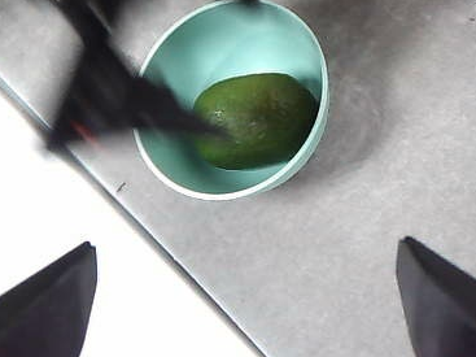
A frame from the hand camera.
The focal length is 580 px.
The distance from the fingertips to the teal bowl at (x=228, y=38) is 25.6 centimetres.
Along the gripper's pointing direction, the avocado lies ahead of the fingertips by 19.5 centimetres.
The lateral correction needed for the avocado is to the right.
